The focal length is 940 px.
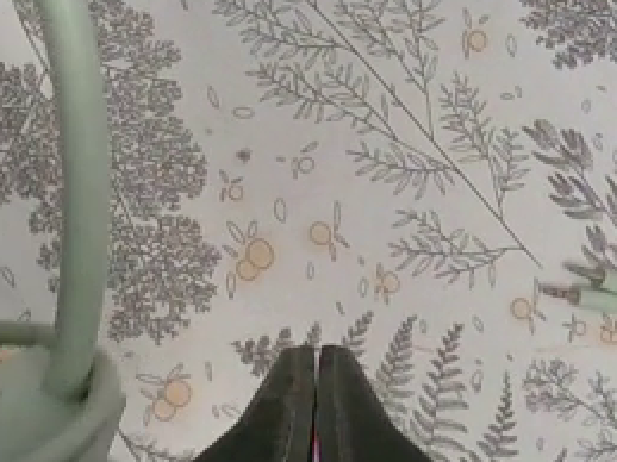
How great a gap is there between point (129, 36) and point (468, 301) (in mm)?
163

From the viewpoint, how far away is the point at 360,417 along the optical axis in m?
0.108

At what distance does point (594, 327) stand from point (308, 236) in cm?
12.6

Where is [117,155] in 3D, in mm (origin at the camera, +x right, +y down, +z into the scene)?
(-68, -27, 338)

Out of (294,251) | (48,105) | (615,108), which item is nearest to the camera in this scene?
(48,105)

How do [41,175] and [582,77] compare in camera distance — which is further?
[582,77]

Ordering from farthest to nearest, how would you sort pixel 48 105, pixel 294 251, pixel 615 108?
pixel 615 108 > pixel 294 251 > pixel 48 105

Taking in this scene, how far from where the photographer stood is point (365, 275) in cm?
36.0

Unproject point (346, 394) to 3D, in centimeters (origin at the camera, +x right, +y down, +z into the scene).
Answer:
(0.5, 2.0, 11.7)

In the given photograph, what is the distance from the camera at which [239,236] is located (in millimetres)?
349

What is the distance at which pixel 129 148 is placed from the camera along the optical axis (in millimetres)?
338

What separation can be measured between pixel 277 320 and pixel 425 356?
6.1 cm

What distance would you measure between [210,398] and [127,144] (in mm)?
99

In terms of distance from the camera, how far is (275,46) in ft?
1.138

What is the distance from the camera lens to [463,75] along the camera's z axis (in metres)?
0.363

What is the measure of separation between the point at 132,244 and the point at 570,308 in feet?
0.580

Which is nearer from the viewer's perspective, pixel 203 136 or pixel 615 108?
pixel 203 136

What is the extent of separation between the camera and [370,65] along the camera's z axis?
1.164 feet

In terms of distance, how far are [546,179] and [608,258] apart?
0.043 m

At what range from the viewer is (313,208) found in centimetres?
35.4

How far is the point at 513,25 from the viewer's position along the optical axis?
0.366m

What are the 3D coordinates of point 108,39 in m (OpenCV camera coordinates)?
(-0.071, -0.068, 0.334)
